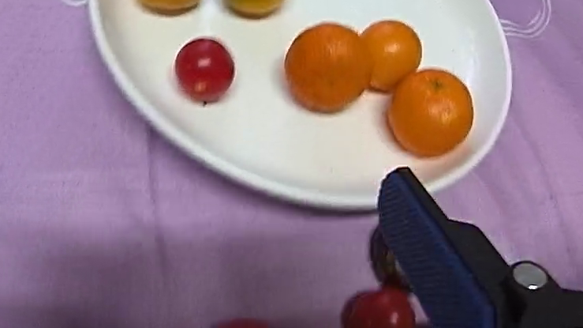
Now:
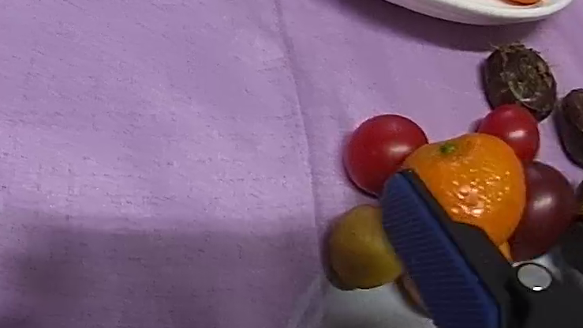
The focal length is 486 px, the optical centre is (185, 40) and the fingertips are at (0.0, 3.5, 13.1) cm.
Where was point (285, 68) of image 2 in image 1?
[154, 263]
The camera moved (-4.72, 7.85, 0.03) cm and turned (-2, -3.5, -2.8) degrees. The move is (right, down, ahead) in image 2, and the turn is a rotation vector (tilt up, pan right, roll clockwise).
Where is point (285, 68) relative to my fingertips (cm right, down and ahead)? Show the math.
Same point in image 1: (154, 263)
Lens distortion: too large to triangulate
Estimated depth ≈ 19.8 cm
Right of the camera = (x - centre x) · depth / focal length = (285 - 185) · 19.8 / 486 = 4.1 cm
Down from the camera = (y - centre y) · depth / focal length = (68 - 40) · 19.8 / 486 = 1.1 cm
From the fingertips = (right, down, depth) - fingertips = (4.1, 1.1, 19.8) - (0.0, 3.5, 13.1) = (4.1, -2.4, 6.7) cm
Between the fingers? no
